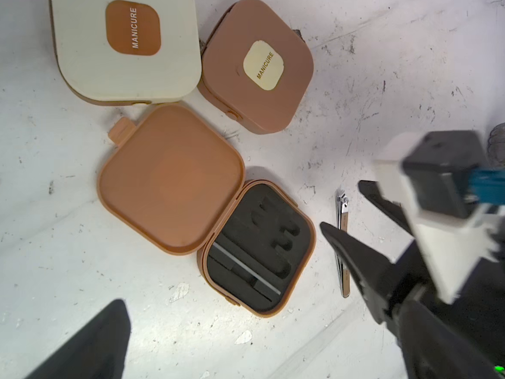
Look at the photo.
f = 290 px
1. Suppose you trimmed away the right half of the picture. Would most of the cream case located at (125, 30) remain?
yes
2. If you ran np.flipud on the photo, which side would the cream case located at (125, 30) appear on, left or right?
left
